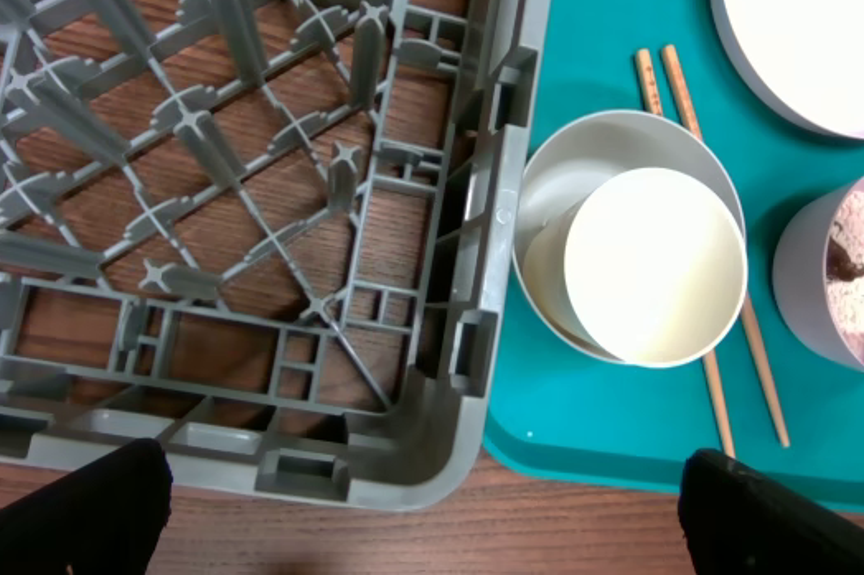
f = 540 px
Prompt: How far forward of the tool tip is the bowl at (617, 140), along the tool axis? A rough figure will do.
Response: Around 19 centimetres.

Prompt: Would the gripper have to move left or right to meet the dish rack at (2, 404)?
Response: Left.

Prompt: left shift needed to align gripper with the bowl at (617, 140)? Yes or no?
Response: No.

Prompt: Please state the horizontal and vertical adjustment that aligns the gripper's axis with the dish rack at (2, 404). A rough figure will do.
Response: 14 centimetres left / 4 centimetres down.

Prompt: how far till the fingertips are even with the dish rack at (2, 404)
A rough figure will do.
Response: Around 7 centimetres.

